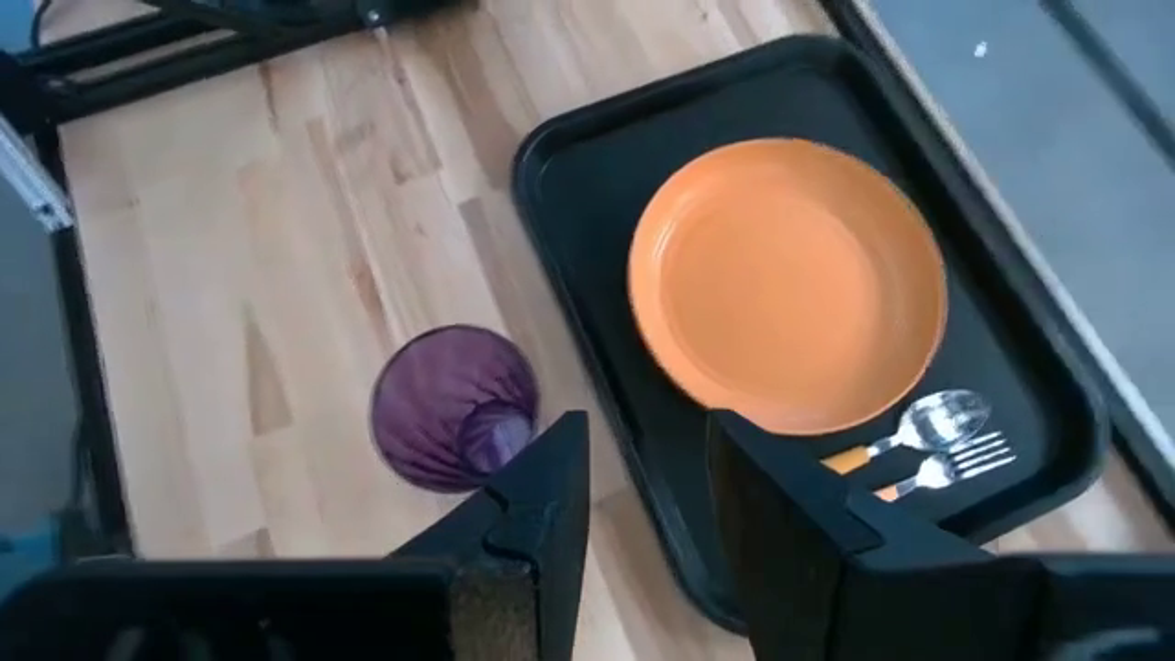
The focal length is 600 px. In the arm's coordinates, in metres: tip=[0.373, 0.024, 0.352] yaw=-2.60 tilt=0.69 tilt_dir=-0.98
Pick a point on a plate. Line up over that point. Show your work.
Plate: pixel (790, 272)
Going straight down, the gripper lands at: (628, 510)
Offset right in the picture: about 0.137 m
Offset up in the picture: about 0.192 m
Picture right, in the arm's axes = (cos(yaw), sin(yaw)) = (cos(-2.60), sin(-2.60)) = (-0.857, -0.516)
Picture up, in the arm's axes = (-sin(yaw), cos(yaw)) = (0.516, -0.857)
Move = offset right * picture right + offset up * picture up = 0.137 * (-0.857, -0.516) + 0.192 * (0.516, -0.857) = (-0.018, -0.235) m
New position = tip + move = (0.373, 0.024) + (-0.018, -0.235) = (0.355, -0.211) m
Length of the move = sqrt((-0.018)^2 + (-0.235)^2) = 0.236 m
Already lined up (within 0.02 m)? 0.236 >= 0.02, so no
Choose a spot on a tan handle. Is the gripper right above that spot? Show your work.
Tan handle: pixel (850, 459)
Going straight down, the gripper lands at: (628, 510)
Offset right in the picture: about 0.169 m
Offset up in the picture: about 0.036 m
Picture right, in the arm's axes = (cos(yaw), sin(yaw)) = (cos(-2.60), sin(-2.60)) = (-0.857, -0.516)
Picture up, in the arm's axes = (-sin(yaw), cos(yaw)) = (0.516, -0.857)
Move = offset right * picture right + offset up * picture up = 0.169 * (-0.857, -0.516) + 0.036 * (0.516, -0.857) = (-0.126, -0.118) m
New position = tip + move = (0.373, 0.024) + (-0.126, -0.118) = (0.247, -0.094) m
Length of the move = sqrt((-0.126)^2 + (-0.118)^2) = 0.173 m
Lined up (within 0.02 m)? 0.173 >= 0.02, so no
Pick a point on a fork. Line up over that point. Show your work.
Fork: pixel (957, 467)
Going straight down, the gripper lands at: (628, 510)
Offset right in the picture: about 0.252 m
Offset up in the picture: about 0.031 m
Picture right, in the arm's axes = (cos(yaw), sin(yaw)) = (cos(-2.60), sin(-2.60)) = (-0.857, -0.516)
Picture up, in the arm's axes = (-sin(yaw), cos(yaw)) = (0.516, -0.857)
Move = offset right * picture right + offset up * picture up = 0.252 * (-0.857, -0.516) + 0.031 * (0.516, -0.857) = (-0.200, -0.157) m
New position = tip + move = (0.373, 0.024) + (-0.200, -0.157) = (0.173, -0.133) m
Length of the move = sqrt((-0.200)^2 + (-0.157)^2) = 0.254 m
Already lined up (within 0.02 m)? 0.254 >= 0.02, so no
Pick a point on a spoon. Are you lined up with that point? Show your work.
Spoon: pixel (944, 419)
Going straight down, the gripper lands at: (628, 510)
Offset right in the picture: about 0.245 m
Offset up in the picture: about 0.067 m
Picture right, in the arm's axes = (cos(yaw), sin(yaw)) = (cos(-2.60), sin(-2.60)) = (-0.857, -0.516)
Picture up, in the arm's axes = (-sin(yaw), cos(yaw)) = (0.516, -0.857)
Move = offset right * picture right + offset up * picture up = 0.245 * (-0.857, -0.516) + 0.067 * (0.516, -0.857) = (-0.175, -0.184) m
New position = tip + move = (0.373, 0.024) + (-0.175, -0.184) = (0.198, -0.160) m
Length of the move = sqrt((-0.175)^2 + (-0.184)^2) = 0.254 m
Lined up (within 0.02 m)? 0.254 >= 0.02, so no
